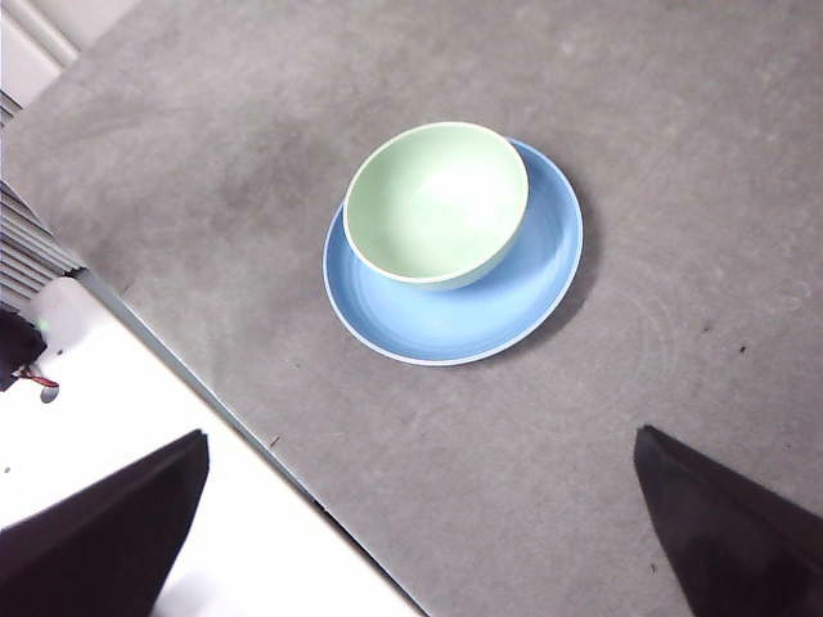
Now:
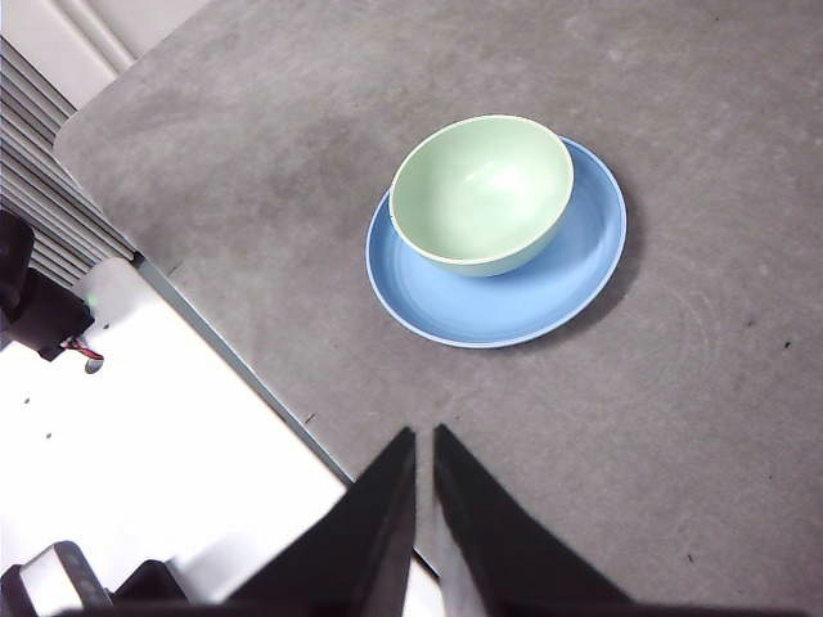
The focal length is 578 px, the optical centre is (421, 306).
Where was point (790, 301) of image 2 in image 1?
[744, 304]
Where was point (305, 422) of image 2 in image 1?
[270, 445]
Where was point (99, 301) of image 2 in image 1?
[51, 325]
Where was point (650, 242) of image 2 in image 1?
[607, 247]
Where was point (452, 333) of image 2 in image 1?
[414, 350]
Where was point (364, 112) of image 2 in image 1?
[315, 114]
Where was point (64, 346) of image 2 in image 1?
[17, 375]
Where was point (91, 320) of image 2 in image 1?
[44, 346]
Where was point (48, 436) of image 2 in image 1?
[6, 470]
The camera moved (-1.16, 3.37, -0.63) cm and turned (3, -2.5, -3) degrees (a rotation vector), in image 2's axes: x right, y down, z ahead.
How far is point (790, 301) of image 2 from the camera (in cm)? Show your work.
Same point in image 1: (744, 304)
Lens distortion: small
With the camera's turn undone = (744, 304) rotated by (-3, 2.5, 3) degrees = (777, 353)
Disparity in y = 353 - 301 = 52 px
Pixels from centre = 353 - 306 = 47 px
Depth = (focal length * move down - pixels from centre * move ahead) / disparity = (578 * 3.37 - 47 * (-0.63)) / 52 = (1947.86 - (-29.61)) / 52 = 1977.47 / 52 = 38.0 cm
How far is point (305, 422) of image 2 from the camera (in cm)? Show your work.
Same point in image 1: (270, 445)
Lens distortion: small
With the camera's turn undone = (270, 445) rotated by (-3, 2.5, 3) degrees = (287, 468)
Disparity in y = 468 - 422 = 46 px
Pixels from centre = 468 - 306 = 162 px
Depth = (focal length * move down - pixels from centre * move ahead) / disparity = (578 * 3.37 - 162 * (-0.63)) / 46 = (1947.86 - (-102.06)) / 46 = 2049.92 / 46 = 44.6 cm
